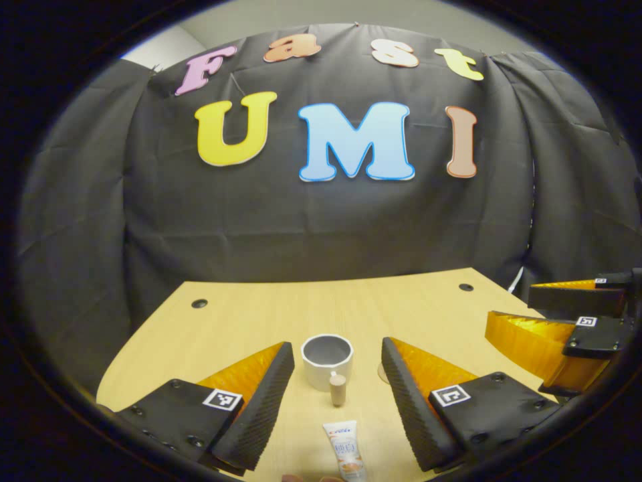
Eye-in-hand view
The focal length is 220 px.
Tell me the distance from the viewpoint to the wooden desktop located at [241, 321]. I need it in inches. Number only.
20.7
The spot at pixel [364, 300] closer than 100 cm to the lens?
Yes
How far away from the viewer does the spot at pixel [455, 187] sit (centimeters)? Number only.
60.1
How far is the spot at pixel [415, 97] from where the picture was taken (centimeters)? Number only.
49.4
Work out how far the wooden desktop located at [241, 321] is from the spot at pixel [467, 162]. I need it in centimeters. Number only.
90.5
